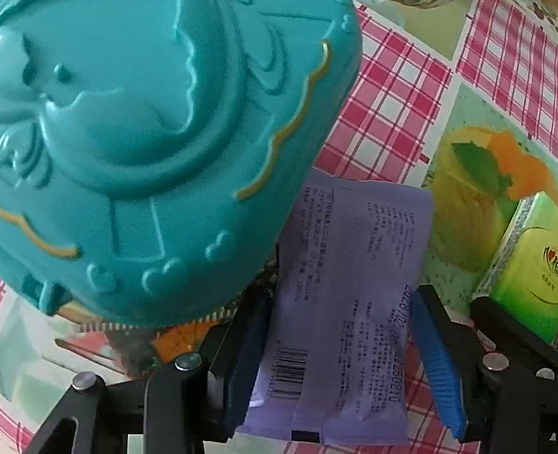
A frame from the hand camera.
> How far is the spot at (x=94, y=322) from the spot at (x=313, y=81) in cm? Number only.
11.4
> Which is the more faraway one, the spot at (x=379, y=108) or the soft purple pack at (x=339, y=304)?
spot at (x=379, y=108)
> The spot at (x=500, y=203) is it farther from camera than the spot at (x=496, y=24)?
No.
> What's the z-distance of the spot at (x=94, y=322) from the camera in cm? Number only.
11.8
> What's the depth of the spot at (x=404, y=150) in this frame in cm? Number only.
15.2
